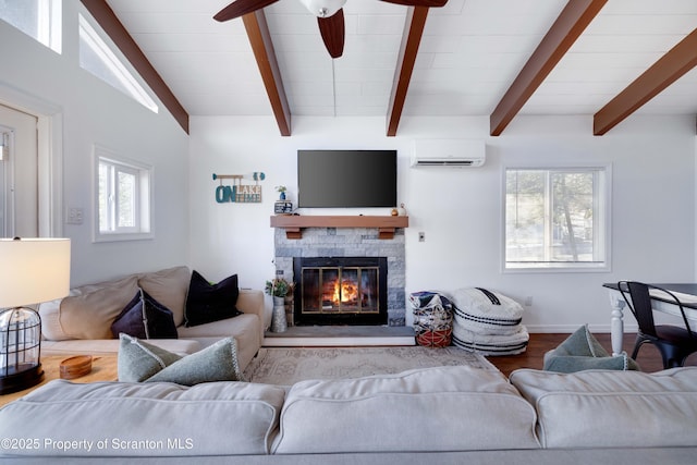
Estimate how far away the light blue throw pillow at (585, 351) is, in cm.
111.0
